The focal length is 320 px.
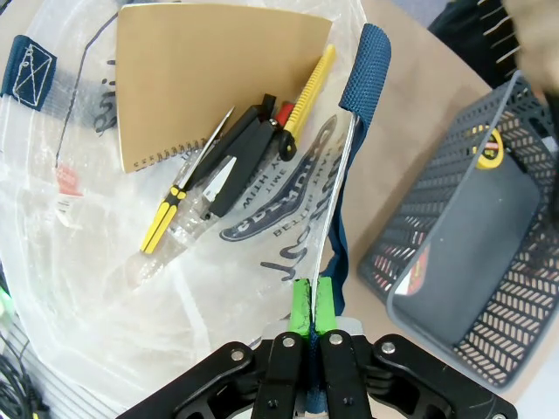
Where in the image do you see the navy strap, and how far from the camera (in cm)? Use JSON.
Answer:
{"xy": [362, 70], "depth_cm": 11.6}

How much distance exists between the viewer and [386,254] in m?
0.315

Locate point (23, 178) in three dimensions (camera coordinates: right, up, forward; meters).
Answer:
(-0.355, 0.051, 0.334)

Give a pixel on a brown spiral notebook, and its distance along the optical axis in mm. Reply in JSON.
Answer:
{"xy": [217, 79], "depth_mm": 260}

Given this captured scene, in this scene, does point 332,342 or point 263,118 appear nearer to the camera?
point 332,342

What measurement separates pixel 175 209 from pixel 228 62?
6.40 inches

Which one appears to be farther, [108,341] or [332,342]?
[108,341]

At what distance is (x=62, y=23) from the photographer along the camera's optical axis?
0.329 m

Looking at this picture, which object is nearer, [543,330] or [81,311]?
[543,330]

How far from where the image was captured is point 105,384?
353 millimetres

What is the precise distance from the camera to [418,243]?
10.73 inches

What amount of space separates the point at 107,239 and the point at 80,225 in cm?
4.3

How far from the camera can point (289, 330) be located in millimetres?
109

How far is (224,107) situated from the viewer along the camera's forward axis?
0.945 feet

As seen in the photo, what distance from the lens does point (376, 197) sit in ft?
1.228

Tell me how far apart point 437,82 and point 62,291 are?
22.86 inches

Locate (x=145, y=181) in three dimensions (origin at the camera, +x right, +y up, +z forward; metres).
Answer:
(-0.159, 0.041, 0.351)

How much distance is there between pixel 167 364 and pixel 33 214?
0.271m

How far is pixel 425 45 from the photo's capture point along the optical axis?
366mm
